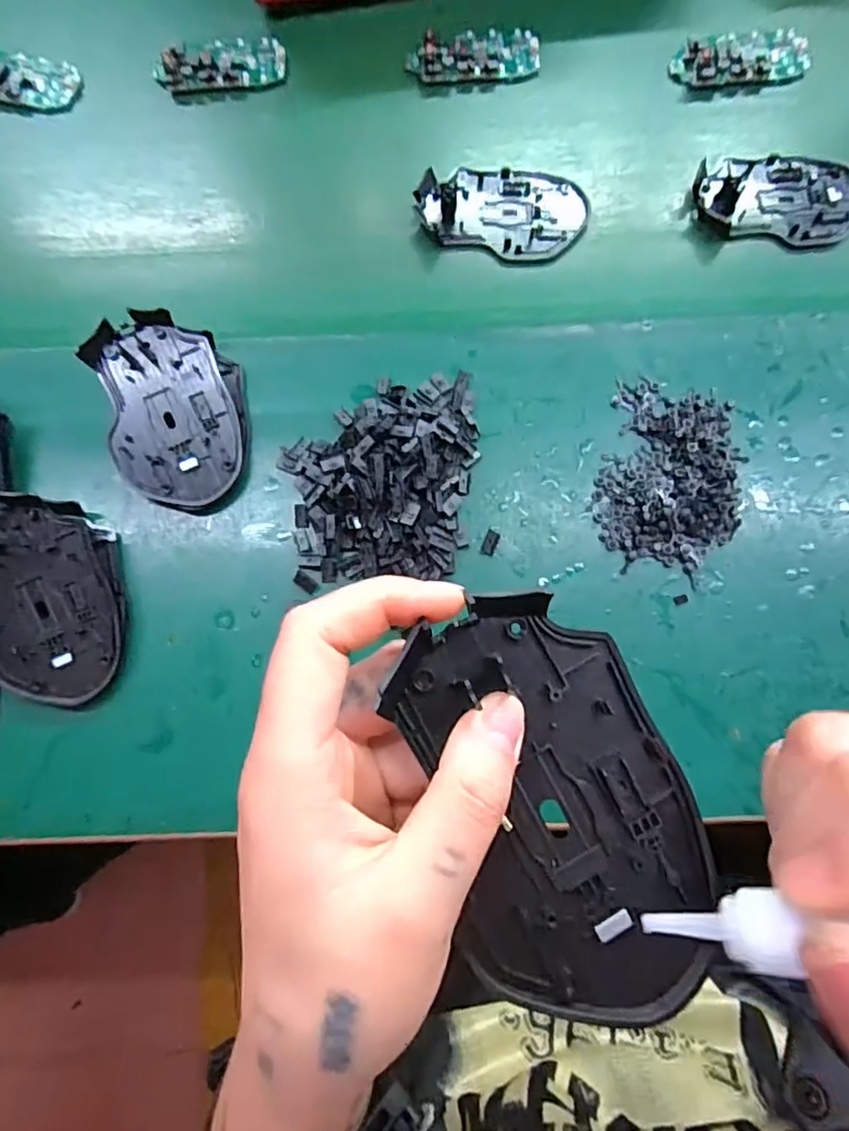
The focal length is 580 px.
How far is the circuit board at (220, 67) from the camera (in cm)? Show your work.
Edge pixels: (153, 72), (287, 61)
Real size ≈ 10.2 cm
Apparent size = √((287 - 153)² + (72 - 61)²) = 134 px
Depth = focal length · real size / apparent size = 580 · 10.2 / 134 = 44.1 cm
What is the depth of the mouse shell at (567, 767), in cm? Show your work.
Edge pixels: (484, 595), (631, 1028)
Real size ≈ 12.7 cm
Apparent size = √((631 - 484)² + (1028 - 595)²) = 457 px
Depth = focal length · real size / apparent size = 580 · 12.7 / 457 = 16.1 cm
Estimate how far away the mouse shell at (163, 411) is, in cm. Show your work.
Edge pixels: (162, 309), (162, 506)
Real size ≈ 11.8 cm
Apparent size = 506 - 309 = 197 px
Depth = focal length · real size / apparent size = 580 · 11.8 / 197 = 34.7 cm
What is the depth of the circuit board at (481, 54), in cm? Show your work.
Edge pixels: (406, 59), (540, 56)
Real size ≈ 10.0 cm
Apparent size = √((540 - 406)² + (59 - 56)²) = 134 px
Depth = focal length · real size / apparent size = 580 · 10.0 / 134 = 43.3 cm
